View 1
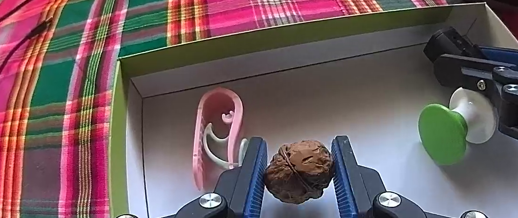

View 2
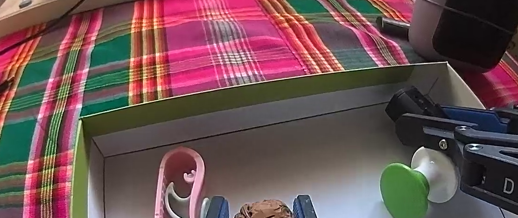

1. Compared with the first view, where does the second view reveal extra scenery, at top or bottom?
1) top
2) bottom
1) top
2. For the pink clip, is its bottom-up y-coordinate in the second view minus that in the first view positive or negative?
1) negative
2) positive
1) negative
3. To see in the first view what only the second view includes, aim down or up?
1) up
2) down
1) up
